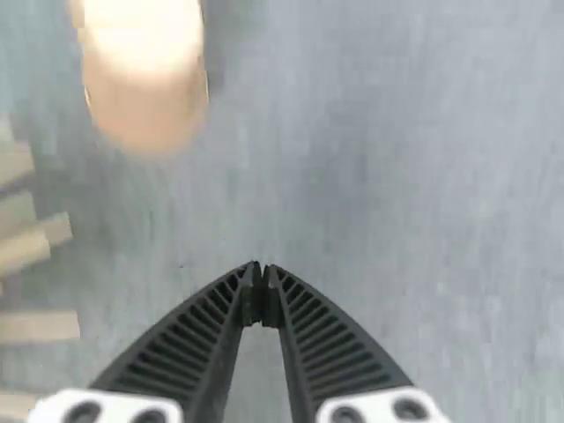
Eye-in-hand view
In three-dimensional space, how far apart are the spot at 130,149 and the spot at 376,26 in mm? No need to be exact.
approx. 203 millimetres
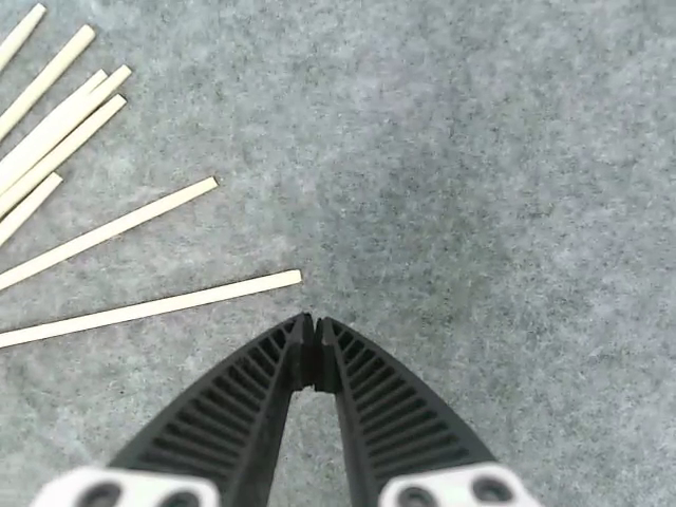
In three-dimensional space, how far apart are the spot at 546,222 and the spot at 419,37 in mm? No need to be exact.
approx. 91 millimetres
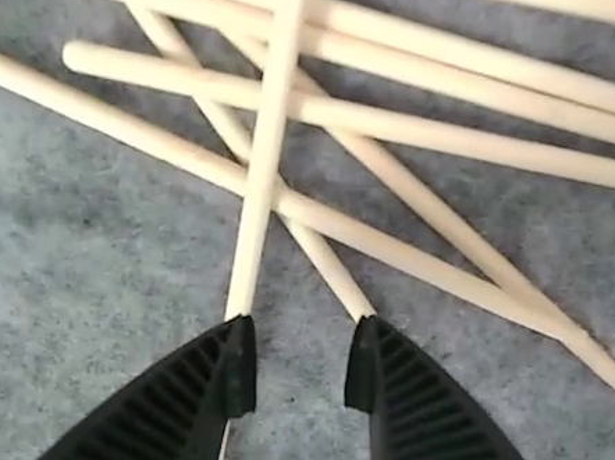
In three-dimensional space, how far apart are the spot at 234,150 and the spot at 208,293 in mm? No need to be exact.
approx. 38 millimetres
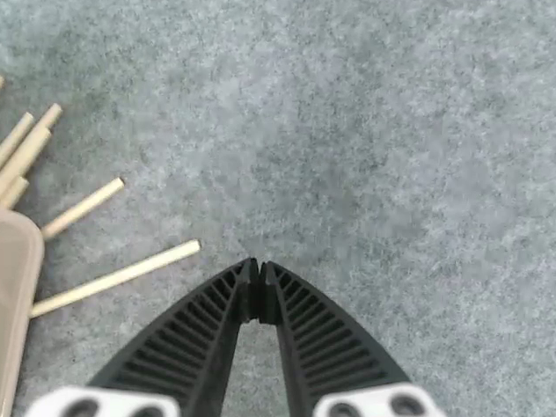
In three-dimensional space, how far apart are the spot at 381,199 and the spot at 296,263 in mm? No need to be exact.
approx. 52 millimetres
